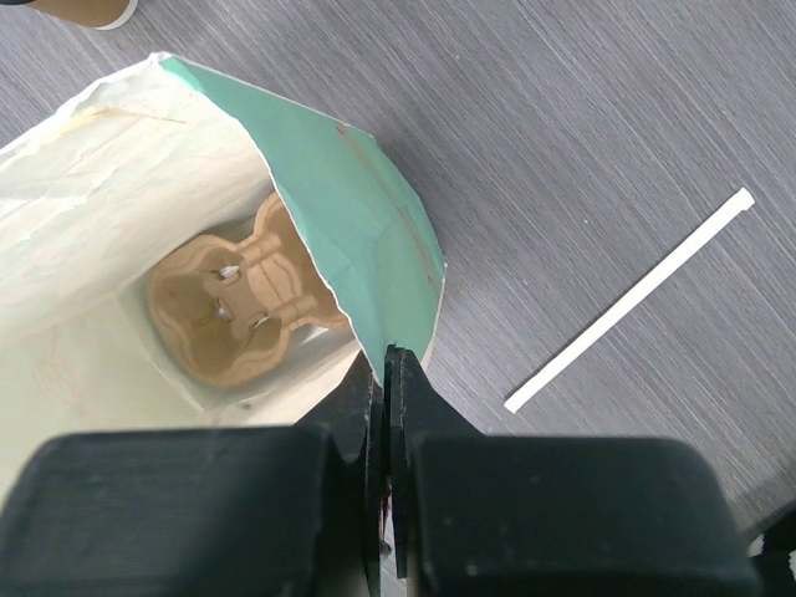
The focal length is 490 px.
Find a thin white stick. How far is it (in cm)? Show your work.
Pixel: (741, 199)
Edge pixels: (505, 407), (749, 194)
Size in the image = √((749 − 505)² + (407 − 194)²) = 324 px
Real size ≈ 24.2 cm
Distance from the camera = focal length × real size / size in the image = 490 × 24.2 / 324 = 36.6 cm
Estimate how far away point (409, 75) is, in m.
0.358
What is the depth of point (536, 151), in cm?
36.1
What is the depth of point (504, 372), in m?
0.393
